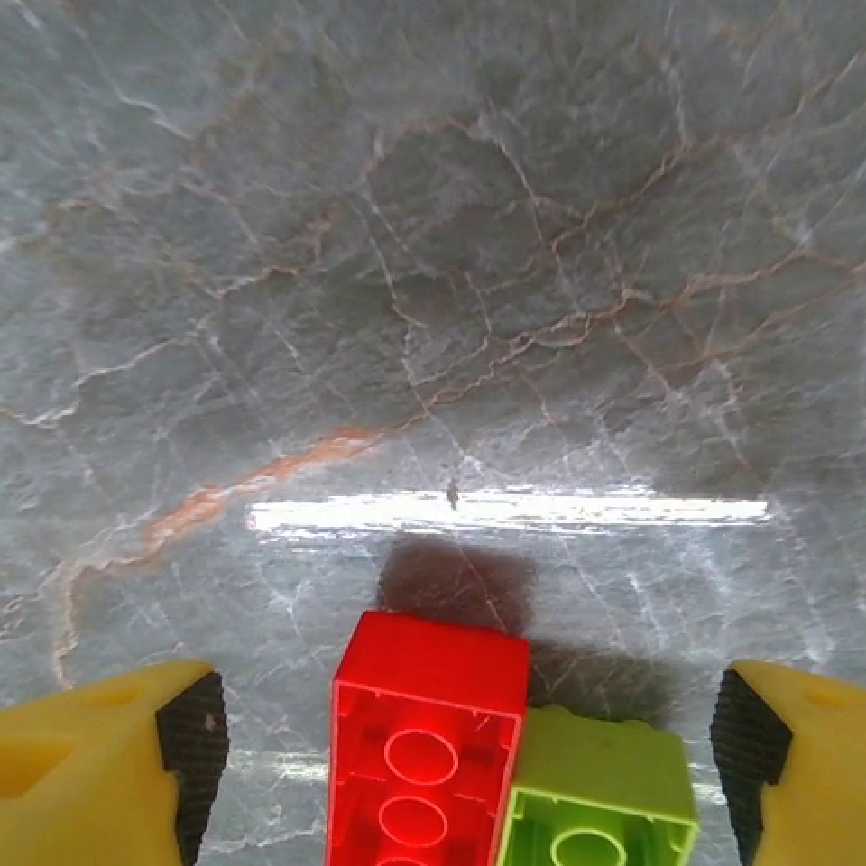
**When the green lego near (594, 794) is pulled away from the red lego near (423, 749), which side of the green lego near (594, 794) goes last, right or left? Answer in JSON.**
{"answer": "left"}

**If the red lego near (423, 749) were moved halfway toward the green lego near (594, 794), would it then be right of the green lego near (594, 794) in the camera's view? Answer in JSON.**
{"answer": "no"}

